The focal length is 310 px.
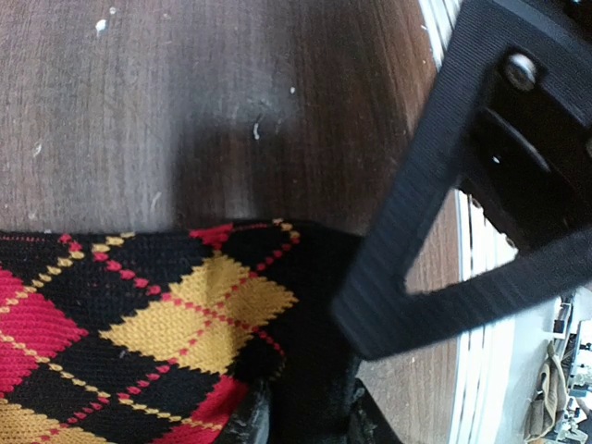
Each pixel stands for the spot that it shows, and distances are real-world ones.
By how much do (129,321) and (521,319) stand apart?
37.5 cm

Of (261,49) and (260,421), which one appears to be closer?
(260,421)

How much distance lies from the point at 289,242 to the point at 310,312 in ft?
0.07

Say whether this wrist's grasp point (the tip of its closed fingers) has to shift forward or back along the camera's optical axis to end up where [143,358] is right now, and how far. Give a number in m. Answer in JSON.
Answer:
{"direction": "back", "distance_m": 0.029}

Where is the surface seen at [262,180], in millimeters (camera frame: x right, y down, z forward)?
(-13, -16, 98)

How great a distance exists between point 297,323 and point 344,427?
0.115ft

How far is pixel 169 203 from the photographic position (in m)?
0.08

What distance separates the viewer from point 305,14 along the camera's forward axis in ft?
0.36

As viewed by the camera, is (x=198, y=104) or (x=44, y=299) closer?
(x=44, y=299)

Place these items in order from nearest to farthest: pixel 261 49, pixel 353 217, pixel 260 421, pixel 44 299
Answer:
pixel 44 299 → pixel 260 421 → pixel 261 49 → pixel 353 217

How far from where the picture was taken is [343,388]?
80mm

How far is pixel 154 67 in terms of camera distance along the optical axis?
75 mm

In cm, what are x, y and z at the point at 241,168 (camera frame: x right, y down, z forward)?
(-1.9, -1.9, 9.3)

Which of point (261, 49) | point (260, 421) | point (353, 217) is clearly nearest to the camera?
point (260, 421)

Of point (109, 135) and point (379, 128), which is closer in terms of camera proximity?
point (109, 135)

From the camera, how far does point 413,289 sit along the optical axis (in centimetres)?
14.9

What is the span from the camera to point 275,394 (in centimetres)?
8.6

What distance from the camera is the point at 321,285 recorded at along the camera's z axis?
0.09 meters

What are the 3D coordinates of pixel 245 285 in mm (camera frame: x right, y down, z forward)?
(-16, 15, 84)

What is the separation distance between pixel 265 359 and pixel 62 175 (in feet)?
0.25

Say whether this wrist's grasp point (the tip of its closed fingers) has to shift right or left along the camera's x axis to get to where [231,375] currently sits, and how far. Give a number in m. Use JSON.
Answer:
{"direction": "left", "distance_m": 0.021}

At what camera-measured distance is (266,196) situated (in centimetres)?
9.9

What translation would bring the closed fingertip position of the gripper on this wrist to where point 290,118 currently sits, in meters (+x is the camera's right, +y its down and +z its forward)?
(-0.006, -0.092, 0.011)

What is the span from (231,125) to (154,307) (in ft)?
0.19

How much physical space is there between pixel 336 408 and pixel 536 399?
0.60m

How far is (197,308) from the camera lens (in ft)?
0.24

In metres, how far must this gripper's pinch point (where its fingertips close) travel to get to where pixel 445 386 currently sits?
0.14
